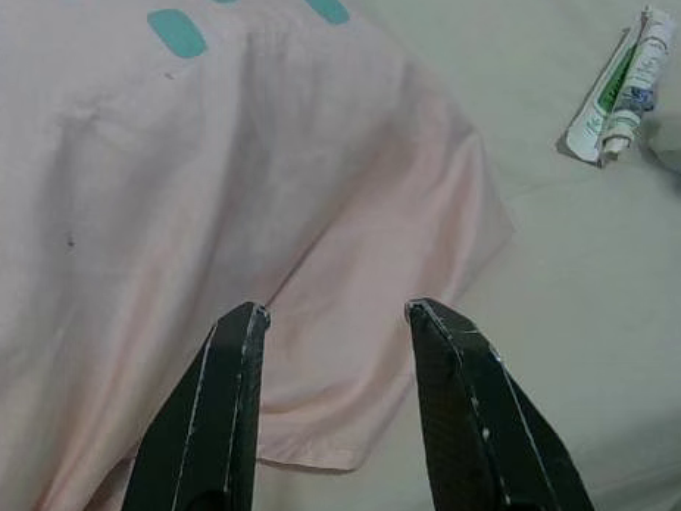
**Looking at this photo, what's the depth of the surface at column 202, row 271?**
215 millimetres

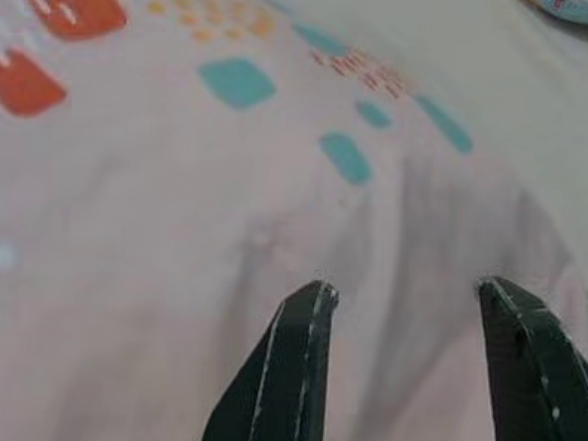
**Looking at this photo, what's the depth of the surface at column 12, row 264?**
165 millimetres

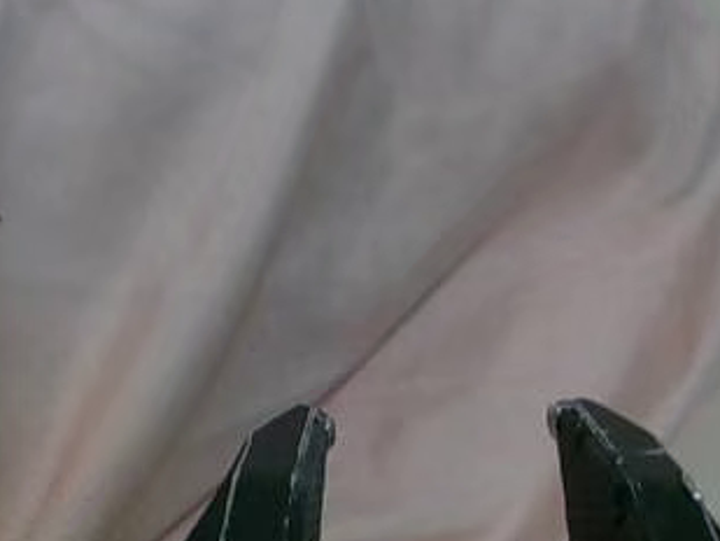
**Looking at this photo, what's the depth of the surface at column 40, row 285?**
162 millimetres

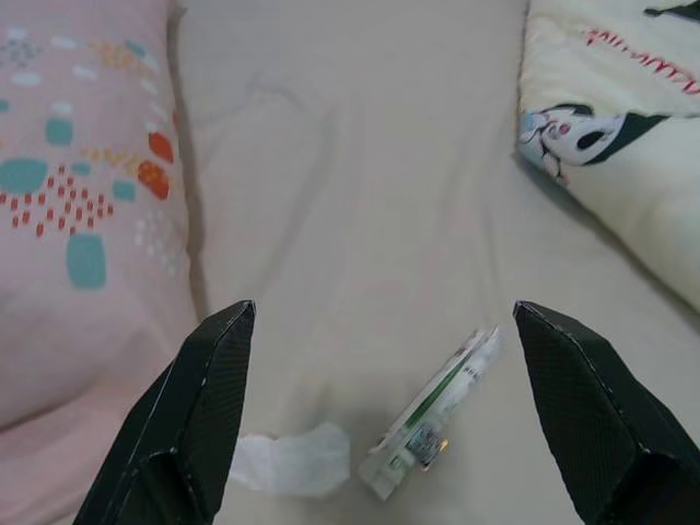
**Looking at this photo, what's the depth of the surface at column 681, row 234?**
337 millimetres

